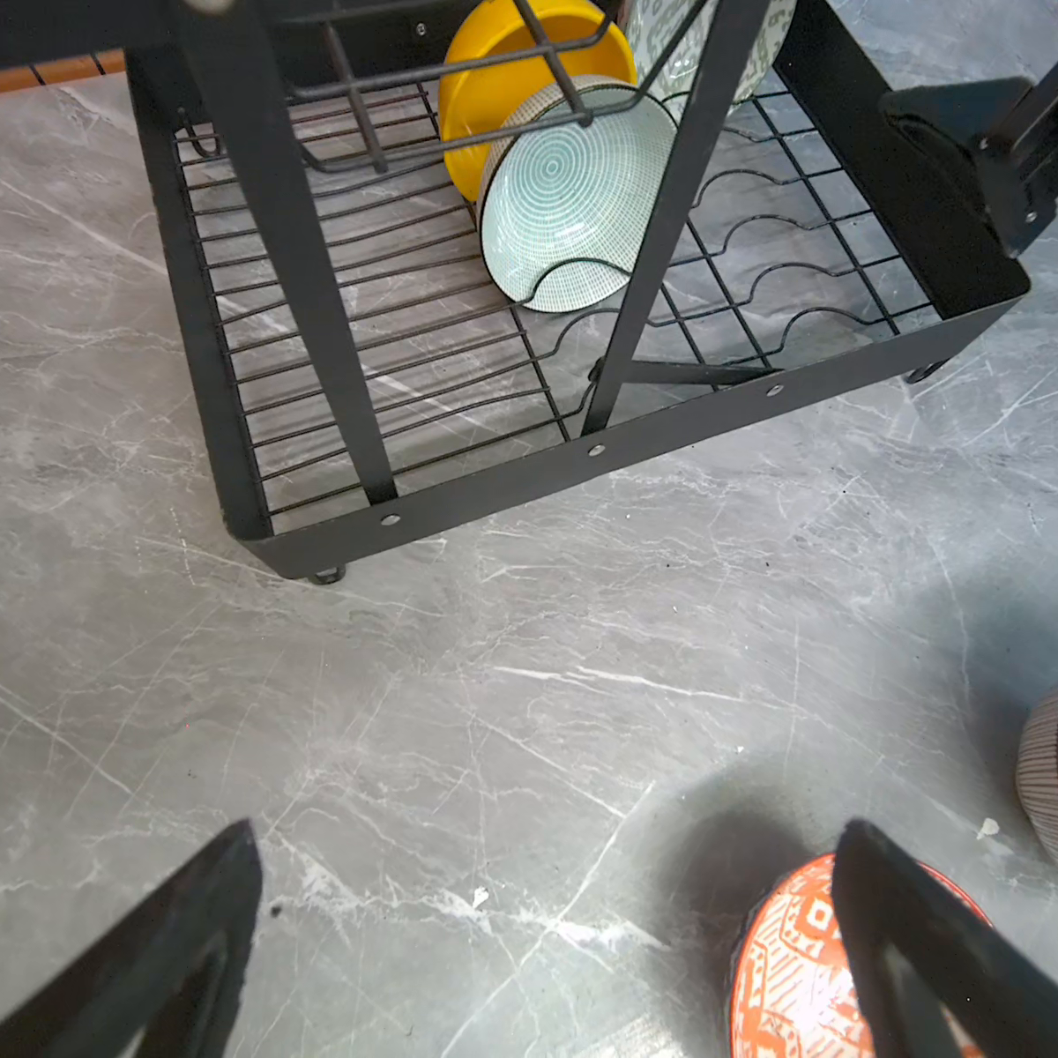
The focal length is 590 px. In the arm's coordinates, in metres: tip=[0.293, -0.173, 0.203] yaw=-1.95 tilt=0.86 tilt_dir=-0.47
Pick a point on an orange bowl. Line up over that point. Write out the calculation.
Orange bowl: pixel (788, 962)
Where the gripper would land: (500, 805)
Gap right in the image ≈ 0.127 m
Gap up in the image ≈ -0.059 m
Image right, in the arm's axes = (cos(yaw), sin(yaw)) = (cos(-1.95), sin(-1.95)) = (-0.370, -0.929)
Image up, in the arm's axes = (-sin(yaw), cos(yaw)) = (0.929, -0.370)
Move = gap right × image right + gap up × image up = 0.127 × (-0.370, -0.929) + (-0.059) × (0.929, -0.370) = (-0.102, -0.096) m
New position = tip + move = (0.293, -0.173) + (-0.102, -0.096) = (0.191, -0.269) m
Distance to move = √((-0.102)² + (-0.096)²) = 0.140 m
Already lined up (within 0.02 m)? 0.140 ≥ 0.02, so no
